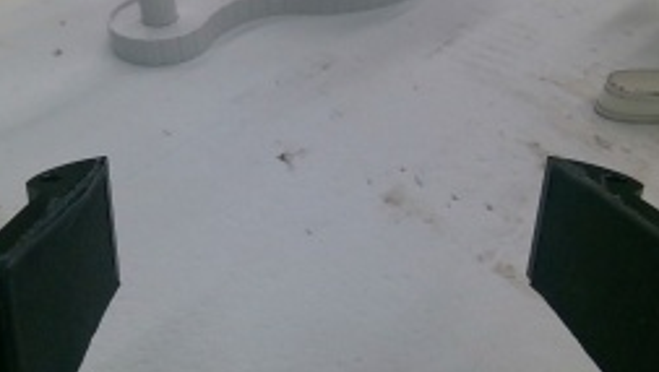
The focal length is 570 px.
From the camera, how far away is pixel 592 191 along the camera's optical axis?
9.5 cm

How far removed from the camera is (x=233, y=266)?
210 millimetres

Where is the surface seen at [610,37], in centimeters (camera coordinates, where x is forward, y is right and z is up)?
(34.6, 16.3, 8.7)

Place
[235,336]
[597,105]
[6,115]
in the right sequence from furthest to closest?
[597,105], [6,115], [235,336]

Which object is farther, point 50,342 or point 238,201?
point 238,201

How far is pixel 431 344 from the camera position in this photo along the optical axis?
0.193m

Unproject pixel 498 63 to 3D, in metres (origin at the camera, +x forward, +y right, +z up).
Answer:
(0.319, 0.091, 0.067)

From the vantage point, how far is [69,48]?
0.311m

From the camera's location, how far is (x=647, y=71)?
0.286 metres

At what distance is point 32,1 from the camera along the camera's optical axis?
0.350 meters

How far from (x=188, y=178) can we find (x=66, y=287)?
0.164 metres

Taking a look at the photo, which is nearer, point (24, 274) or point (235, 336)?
point (24, 274)

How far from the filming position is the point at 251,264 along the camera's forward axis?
0.212 metres

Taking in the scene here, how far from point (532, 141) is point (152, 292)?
0.600 feet

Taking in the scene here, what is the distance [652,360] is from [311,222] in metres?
0.156

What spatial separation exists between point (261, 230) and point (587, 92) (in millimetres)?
190

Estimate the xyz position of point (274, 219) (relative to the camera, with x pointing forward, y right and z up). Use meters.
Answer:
(0.228, -0.023, -0.014)

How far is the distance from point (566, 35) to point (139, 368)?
0.300 metres

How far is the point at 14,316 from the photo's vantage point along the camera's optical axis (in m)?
0.067

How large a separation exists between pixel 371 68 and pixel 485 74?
0.200ft

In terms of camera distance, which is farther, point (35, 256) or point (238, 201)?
point (238, 201)

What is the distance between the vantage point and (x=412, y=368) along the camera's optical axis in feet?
0.612

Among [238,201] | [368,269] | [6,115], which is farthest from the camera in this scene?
[6,115]
